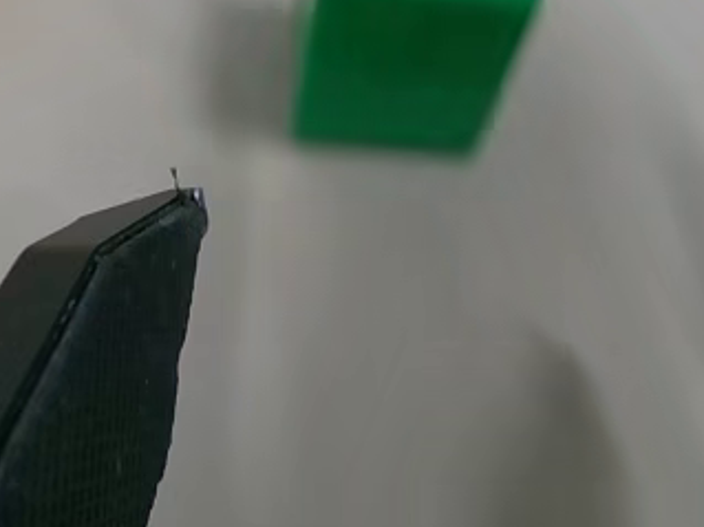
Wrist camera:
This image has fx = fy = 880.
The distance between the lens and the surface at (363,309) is 12.7cm.
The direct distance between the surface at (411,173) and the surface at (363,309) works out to 2.6cm.
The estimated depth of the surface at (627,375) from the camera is 12.8cm.
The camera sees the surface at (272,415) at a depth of 11.6cm.
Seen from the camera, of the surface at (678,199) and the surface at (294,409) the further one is the surface at (678,199).
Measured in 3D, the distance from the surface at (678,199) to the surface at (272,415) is 7.9cm.
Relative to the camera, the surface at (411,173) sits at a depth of 14.0cm.
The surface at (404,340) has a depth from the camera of 12.6cm.
